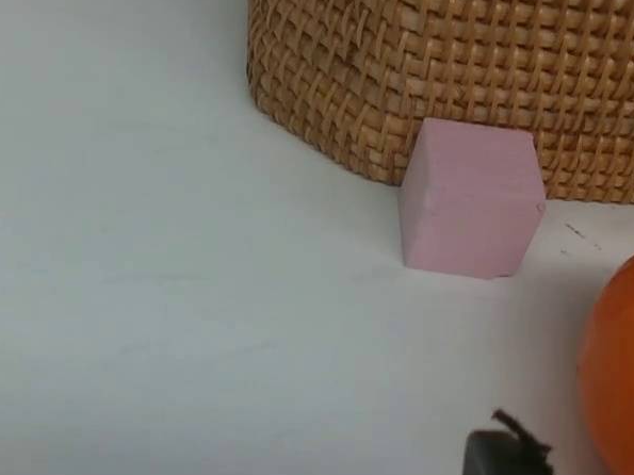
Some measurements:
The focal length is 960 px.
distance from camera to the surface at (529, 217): 30 cm
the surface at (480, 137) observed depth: 31 cm
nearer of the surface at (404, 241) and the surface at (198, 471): the surface at (198, 471)
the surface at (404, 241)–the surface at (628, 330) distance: 9 cm
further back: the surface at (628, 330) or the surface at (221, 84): the surface at (221, 84)
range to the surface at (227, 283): 29 cm
